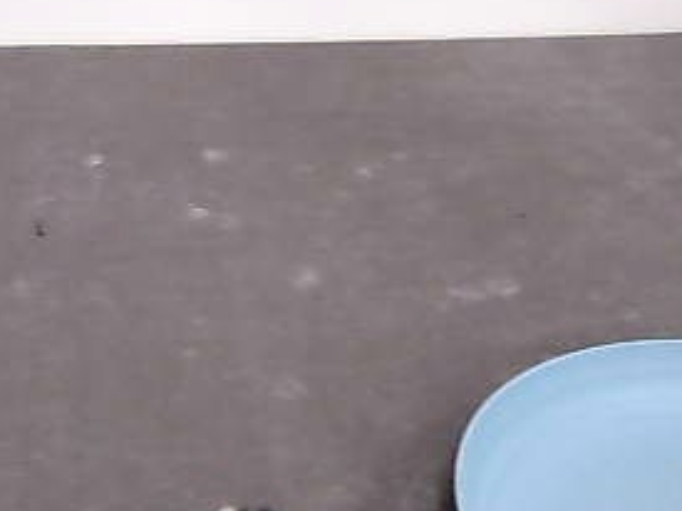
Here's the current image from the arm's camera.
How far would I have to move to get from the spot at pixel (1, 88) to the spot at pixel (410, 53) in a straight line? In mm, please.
Around 281 mm

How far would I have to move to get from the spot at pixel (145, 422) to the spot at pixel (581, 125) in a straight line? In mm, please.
Around 389 mm

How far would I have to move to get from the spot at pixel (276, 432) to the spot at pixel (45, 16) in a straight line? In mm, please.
Around 460 mm

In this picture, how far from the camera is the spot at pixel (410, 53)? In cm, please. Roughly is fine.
Around 79 cm

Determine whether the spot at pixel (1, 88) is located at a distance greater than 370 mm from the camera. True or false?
True

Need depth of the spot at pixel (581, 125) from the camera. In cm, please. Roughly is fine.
Around 69 cm

